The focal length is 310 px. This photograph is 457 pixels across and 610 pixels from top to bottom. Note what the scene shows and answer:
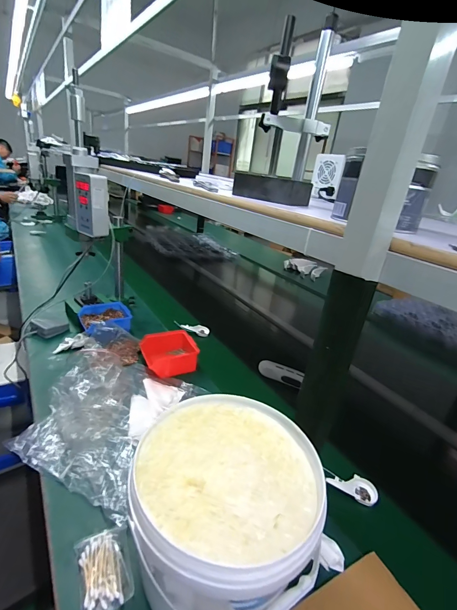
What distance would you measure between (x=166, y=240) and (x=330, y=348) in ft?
5.95

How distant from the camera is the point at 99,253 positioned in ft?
3.53

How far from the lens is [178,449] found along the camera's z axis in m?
0.41

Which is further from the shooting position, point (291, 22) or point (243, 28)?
point (243, 28)

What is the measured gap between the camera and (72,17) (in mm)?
1538

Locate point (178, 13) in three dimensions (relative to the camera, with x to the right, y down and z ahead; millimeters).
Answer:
(-326, -1885, 2000)

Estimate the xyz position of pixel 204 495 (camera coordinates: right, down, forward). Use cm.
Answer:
(-2.8, 21.7, 35.2)

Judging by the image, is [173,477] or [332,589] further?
[332,589]

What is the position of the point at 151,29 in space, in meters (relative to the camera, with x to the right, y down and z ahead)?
(-0.490, -1.763, 1.983)

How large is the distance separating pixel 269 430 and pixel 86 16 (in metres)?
2.15

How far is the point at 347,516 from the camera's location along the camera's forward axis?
1.806 feet

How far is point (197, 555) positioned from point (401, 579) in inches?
16.51

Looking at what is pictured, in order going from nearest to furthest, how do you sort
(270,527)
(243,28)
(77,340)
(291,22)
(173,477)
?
(270,527) → (173,477) → (291,22) → (77,340) → (243,28)

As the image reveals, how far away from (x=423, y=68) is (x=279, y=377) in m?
0.70

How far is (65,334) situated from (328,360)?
2.673 ft

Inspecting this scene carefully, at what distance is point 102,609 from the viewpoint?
377 mm

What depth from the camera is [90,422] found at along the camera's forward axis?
610 mm

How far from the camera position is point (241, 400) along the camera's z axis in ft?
1.55

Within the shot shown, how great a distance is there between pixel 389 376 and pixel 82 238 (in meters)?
1.39

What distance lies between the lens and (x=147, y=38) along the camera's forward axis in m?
2.03

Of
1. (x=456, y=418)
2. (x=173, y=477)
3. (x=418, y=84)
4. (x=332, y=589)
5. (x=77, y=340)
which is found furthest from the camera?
(x=456, y=418)

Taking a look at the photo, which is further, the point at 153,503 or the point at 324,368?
the point at 324,368

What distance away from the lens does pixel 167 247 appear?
1906 millimetres
